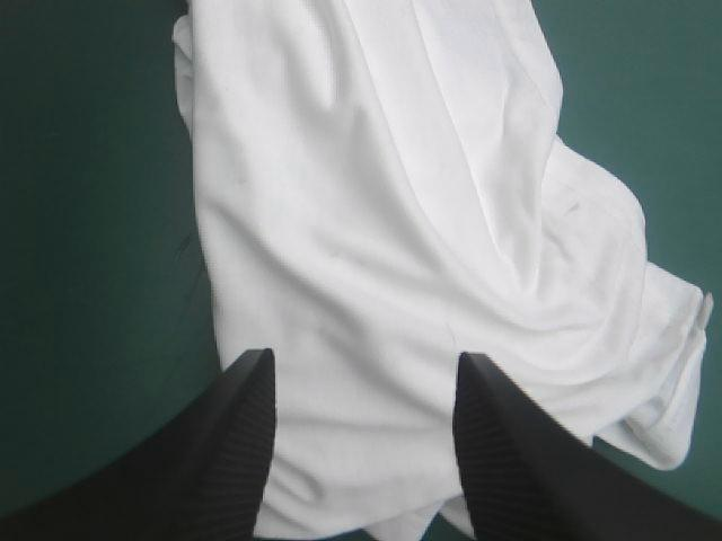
### What is the depth value of point column 460, row 223?
28.4 cm

### What is the distance between the camera and point column 251, row 260?
26.3 cm

### how much farther is point column 156, row 35 compared to point column 226, row 477
20.7 cm

### Of the two, point column 161, row 469 and point column 89, row 317, which one is farther back?
point column 89, row 317

### Tell me the distance from the viewpoint to the T-shirt at column 373, row 225.
26.8 cm

### Work out how far point column 493, row 171 is from the camera's viewpoint.
30.7 cm

